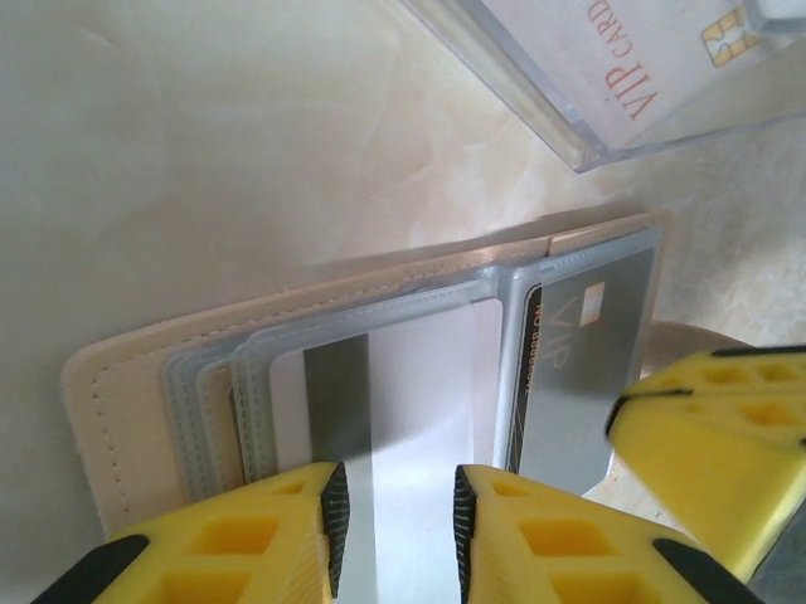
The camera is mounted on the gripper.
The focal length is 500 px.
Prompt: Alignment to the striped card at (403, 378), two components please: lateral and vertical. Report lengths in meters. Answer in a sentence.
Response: Along its own axes, the gripper should go toward the striped card at (403, 378) by 0.001 m to the right and 0.014 m up.

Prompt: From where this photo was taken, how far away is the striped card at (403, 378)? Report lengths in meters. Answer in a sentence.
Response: The striped card at (403, 378) is at a depth of 0.102 m.

